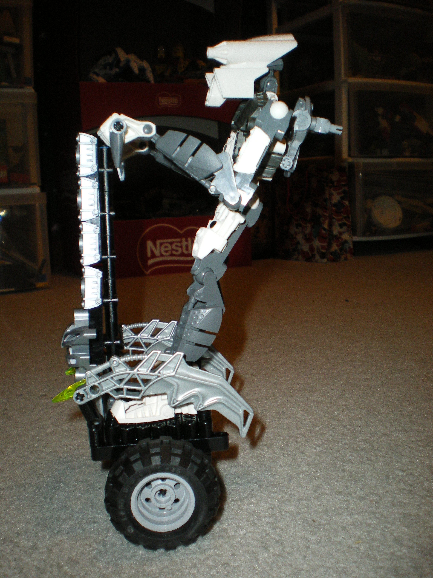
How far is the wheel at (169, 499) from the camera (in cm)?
29.7
